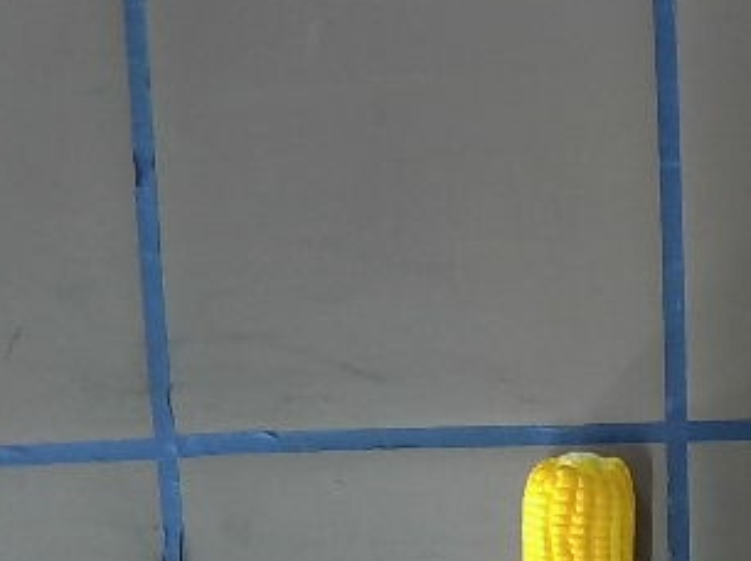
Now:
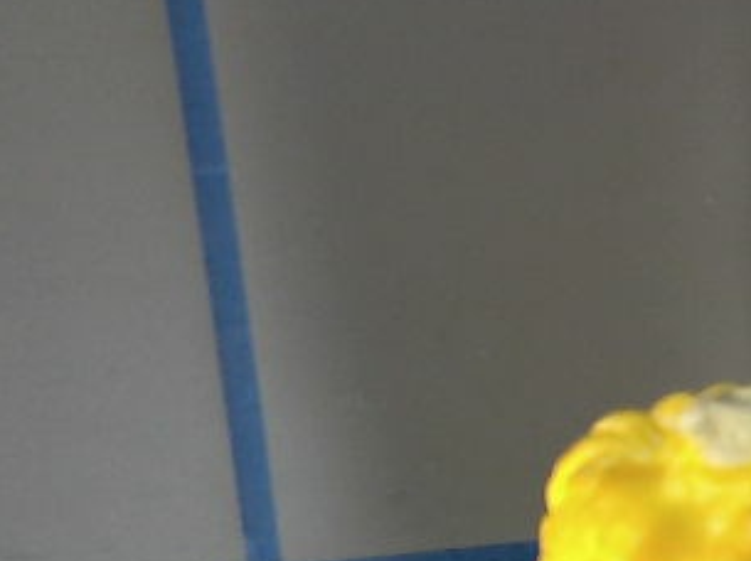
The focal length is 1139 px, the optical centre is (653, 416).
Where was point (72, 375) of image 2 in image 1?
[577, 285]
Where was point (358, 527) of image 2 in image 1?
[738, 397]
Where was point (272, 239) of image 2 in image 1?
[704, 207]
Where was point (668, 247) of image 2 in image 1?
out of view
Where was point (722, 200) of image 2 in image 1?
out of view
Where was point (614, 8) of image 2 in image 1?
out of view
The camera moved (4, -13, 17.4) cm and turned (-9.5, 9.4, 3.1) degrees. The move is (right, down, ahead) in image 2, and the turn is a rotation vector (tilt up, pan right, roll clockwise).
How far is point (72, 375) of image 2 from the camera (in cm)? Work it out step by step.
Same point in image 1: (577, 285)
Lens distortion: small
Corrected for the turn = (577, 285) rotated by (9.5, -9.4, -3.1) degrees = (366, 92)
Disparity in x = 366 − 72 = 294 px
Pixels from centre = 366 − 653 = -287 px
Depth = (focal length × move right − pixels from centre × move ahead) / disparity = (1139 × 4 − (-287) × 17.4) / 294 = (4556 − (-4993.8)) / 294 = 9549.8 / 294 = 32.5 cm
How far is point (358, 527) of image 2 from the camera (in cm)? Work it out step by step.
Same point in image 1: (738, 397)
Lens distortion: small
Corrected for the turn = (738, 397) rotated by (9.5, -9.4, -3.1) degrees = (544, 206)
Disparity in y = 206 − 527 = -321 px
Pixels from centre = 206 − 416 = -210 px
Depth = (focal length × move down − pixels from centre × move ahead) / disparity = (1139 × (-13) − (-210) × 17.4) / (-321) = (-14807 − (-3654)) / (-321) = -11153 / (-321) = 34.7 cm
